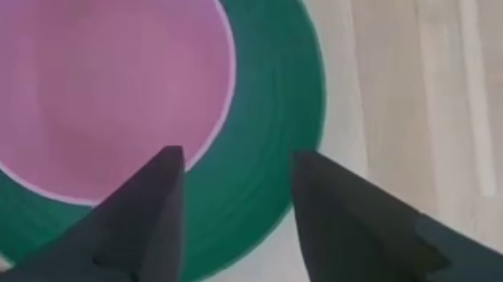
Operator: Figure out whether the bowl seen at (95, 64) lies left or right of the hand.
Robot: left
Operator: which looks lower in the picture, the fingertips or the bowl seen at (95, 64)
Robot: the fingertips
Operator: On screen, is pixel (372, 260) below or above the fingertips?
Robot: below
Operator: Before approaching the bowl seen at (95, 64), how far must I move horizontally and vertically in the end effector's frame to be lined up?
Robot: left by 7.6 cm, down by 3.9 cm
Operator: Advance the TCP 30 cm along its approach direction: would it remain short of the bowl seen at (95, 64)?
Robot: no
